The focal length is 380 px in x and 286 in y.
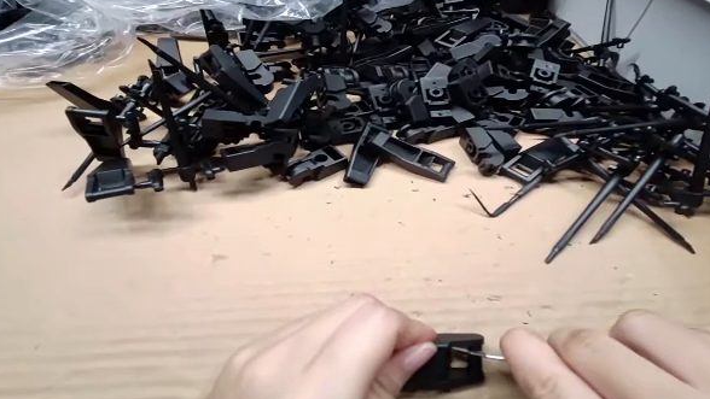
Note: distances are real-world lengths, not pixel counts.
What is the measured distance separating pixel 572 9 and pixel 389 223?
1.153 ft

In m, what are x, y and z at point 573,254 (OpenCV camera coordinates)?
(0.112, 0.034, 0.204)

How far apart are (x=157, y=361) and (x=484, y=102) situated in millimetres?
246

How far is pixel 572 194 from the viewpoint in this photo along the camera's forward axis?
0.227 m

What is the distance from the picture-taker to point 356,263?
0.678 feet

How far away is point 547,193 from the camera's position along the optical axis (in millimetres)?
226

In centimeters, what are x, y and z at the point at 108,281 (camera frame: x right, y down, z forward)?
(-11.7, 4.8, 20.5)

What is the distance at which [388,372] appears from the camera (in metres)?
0.151

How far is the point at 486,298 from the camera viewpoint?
19.4cm

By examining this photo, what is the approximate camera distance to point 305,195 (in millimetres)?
233

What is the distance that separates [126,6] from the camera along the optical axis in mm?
223

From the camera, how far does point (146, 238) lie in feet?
0.724

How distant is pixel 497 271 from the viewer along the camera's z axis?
201 mm

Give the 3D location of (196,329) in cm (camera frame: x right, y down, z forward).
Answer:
(-6.8, 7.1, 19.2)
